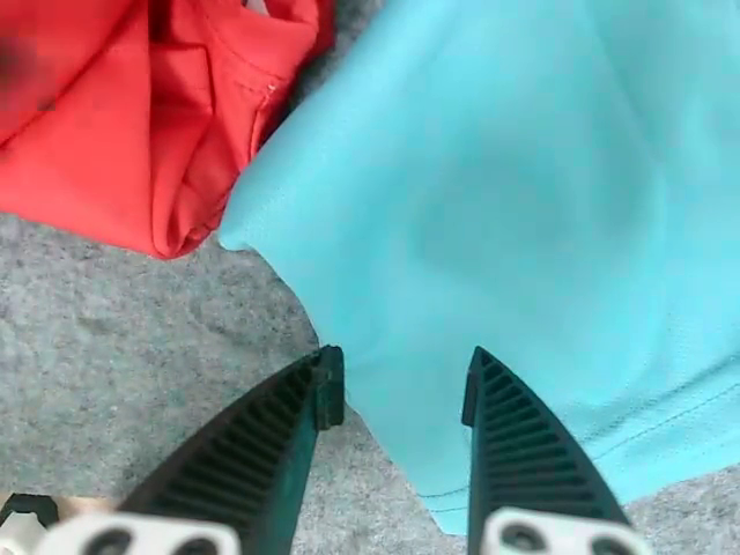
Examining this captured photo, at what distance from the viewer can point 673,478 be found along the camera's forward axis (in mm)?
163

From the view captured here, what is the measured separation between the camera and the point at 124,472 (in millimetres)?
216

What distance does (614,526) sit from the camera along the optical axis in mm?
75

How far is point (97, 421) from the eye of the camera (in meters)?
0.208

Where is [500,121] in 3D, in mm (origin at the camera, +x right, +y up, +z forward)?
(34, 45, 150)

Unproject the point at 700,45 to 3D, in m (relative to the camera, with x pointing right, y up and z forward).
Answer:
(0.086, 0.063, 0.141)

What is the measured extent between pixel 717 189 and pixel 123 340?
20.6cm

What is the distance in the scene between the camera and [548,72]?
14.5 centimetres

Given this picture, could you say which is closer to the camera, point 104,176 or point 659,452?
point 104,176

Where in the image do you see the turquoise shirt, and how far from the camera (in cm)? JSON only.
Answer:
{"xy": [520, 207], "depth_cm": 15.8}

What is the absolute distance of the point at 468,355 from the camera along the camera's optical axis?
0.565 feet

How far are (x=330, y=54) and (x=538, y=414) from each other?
0.130 meters

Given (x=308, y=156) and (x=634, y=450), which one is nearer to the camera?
(x=308, y=156)

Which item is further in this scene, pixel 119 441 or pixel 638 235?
pixel 119 441

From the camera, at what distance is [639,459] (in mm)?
164

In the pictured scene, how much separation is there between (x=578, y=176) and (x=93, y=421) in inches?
7.89

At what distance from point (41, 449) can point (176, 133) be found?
148mm

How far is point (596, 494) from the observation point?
8.4 cm
